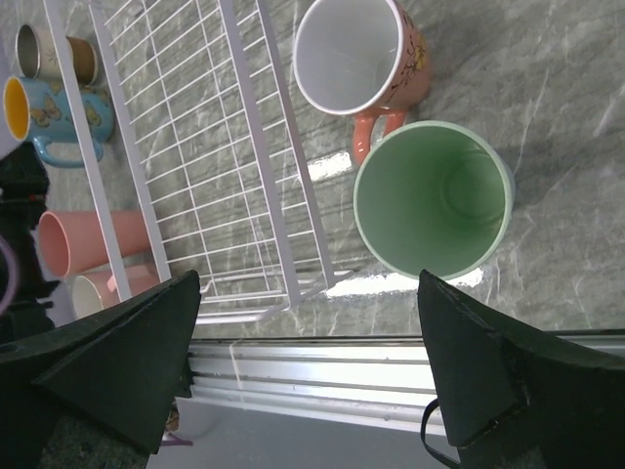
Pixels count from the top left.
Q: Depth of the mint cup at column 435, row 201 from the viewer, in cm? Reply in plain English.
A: I'd estimate 31.3 cm.
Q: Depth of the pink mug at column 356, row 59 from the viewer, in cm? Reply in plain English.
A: I'd estimate 31.5 cm.
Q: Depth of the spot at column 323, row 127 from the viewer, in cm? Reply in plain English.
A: I'd estimate 38.4 cm.
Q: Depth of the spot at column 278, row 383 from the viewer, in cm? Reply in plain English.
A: I'd estimate 47.9 cm.
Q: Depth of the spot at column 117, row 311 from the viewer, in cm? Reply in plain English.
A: I'd estimate 10.1 cm.
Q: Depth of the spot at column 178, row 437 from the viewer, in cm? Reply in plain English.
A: I'd estimate 62.8 cm.
